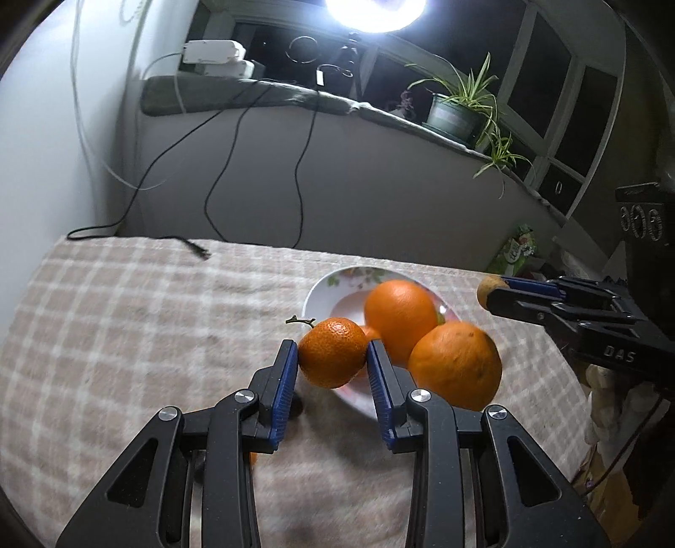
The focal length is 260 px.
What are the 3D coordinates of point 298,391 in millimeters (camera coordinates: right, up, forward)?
(-27, -87, 190)

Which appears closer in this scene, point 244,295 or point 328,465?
point 328,465

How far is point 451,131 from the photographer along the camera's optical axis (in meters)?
0.552

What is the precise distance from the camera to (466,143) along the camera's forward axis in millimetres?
558

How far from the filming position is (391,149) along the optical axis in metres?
0.514

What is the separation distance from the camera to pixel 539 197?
69.7cm

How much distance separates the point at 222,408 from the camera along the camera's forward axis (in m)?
0.070

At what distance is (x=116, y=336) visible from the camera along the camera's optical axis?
16.1 centimetres

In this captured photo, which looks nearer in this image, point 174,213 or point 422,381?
point 422,381

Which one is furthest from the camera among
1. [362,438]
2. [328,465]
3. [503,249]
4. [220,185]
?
[503,249]

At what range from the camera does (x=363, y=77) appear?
954 millimetres

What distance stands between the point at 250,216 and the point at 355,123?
0.304m

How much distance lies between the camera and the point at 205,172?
0.447 metres

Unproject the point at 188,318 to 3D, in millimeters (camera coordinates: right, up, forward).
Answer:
(-128, -34, 204)

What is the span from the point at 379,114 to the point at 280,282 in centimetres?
41.6

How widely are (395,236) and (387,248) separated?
43 millimetres
